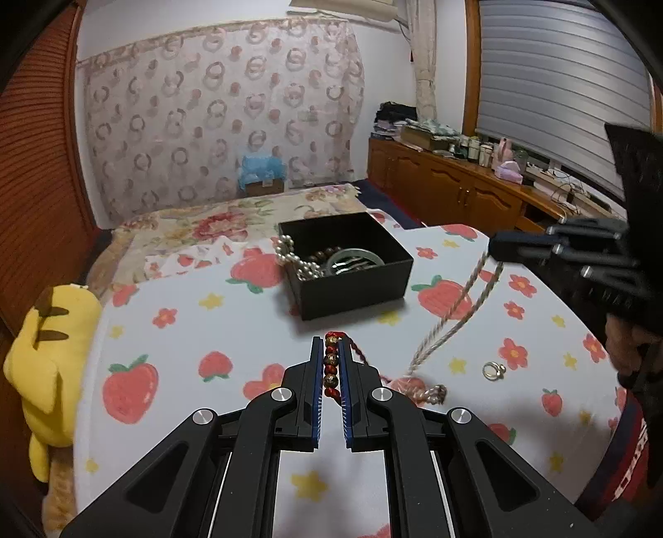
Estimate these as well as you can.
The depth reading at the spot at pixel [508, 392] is 0.19 m.
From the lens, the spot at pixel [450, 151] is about 1.51 m away.
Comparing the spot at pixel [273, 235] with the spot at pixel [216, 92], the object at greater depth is the spot at pixel [216, 92].
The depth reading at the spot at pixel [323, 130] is 1.85 m.
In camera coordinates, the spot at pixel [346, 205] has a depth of 1.25 m.
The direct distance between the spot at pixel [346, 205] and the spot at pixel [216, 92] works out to 1.38 m.
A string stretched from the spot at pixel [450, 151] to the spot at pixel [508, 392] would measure 1.81 m.
